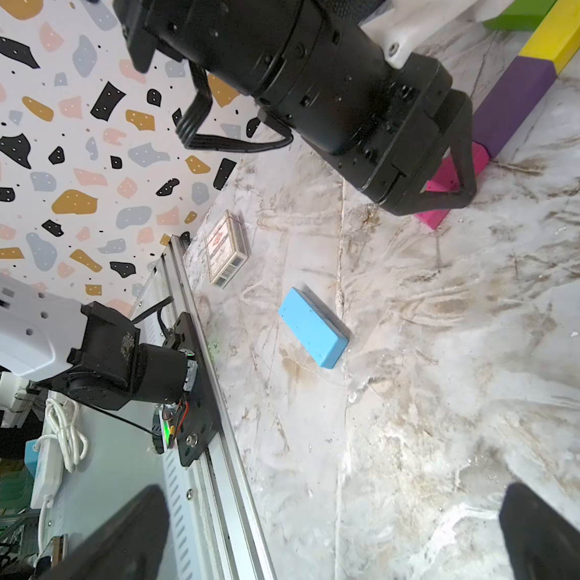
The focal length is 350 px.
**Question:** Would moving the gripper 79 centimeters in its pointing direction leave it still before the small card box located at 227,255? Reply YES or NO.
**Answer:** NO

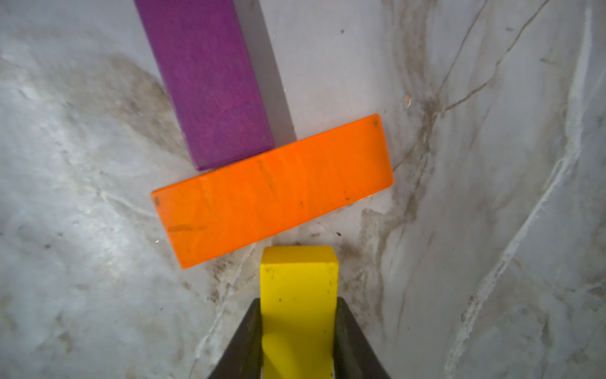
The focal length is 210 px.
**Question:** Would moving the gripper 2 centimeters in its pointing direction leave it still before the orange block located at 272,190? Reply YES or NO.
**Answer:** NO

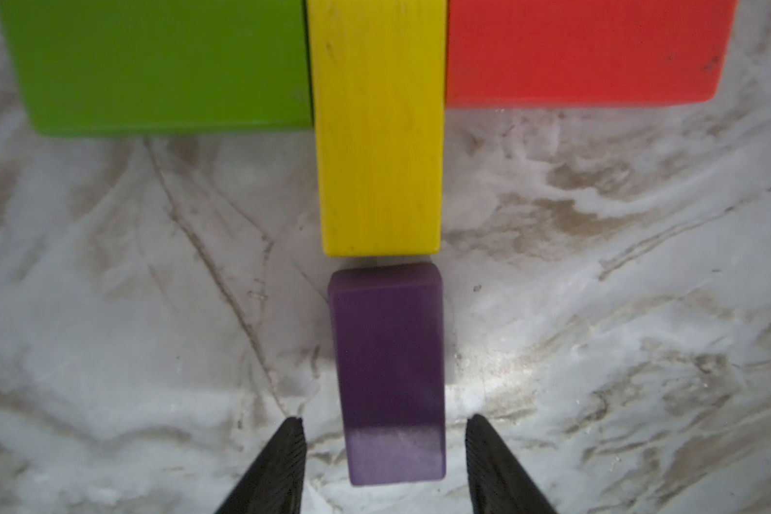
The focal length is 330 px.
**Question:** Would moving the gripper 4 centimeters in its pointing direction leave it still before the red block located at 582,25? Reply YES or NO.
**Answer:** NO

